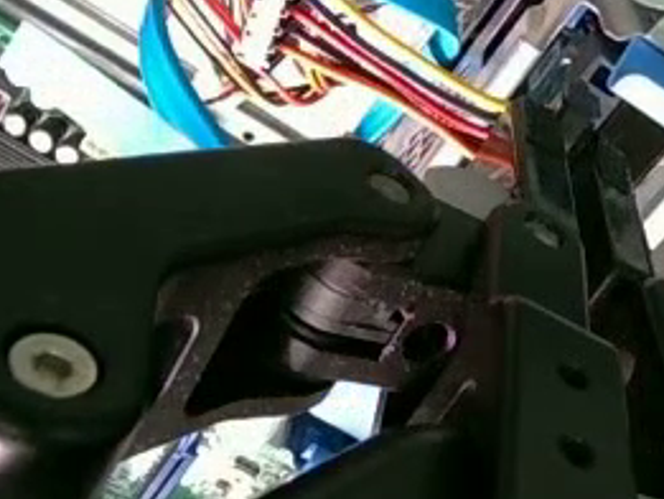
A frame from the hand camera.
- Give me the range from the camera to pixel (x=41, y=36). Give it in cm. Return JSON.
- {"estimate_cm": 33.0}
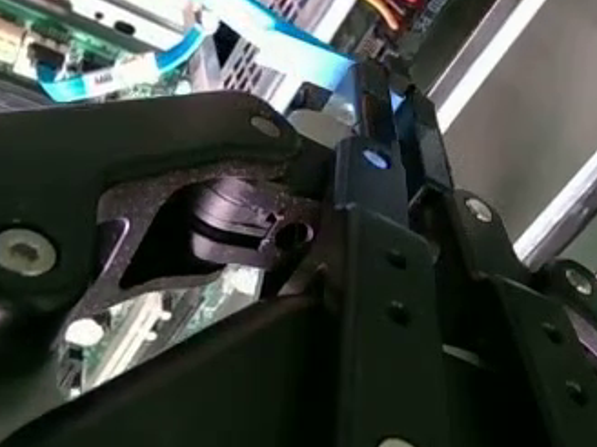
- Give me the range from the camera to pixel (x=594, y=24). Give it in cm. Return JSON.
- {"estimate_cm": 22.3}
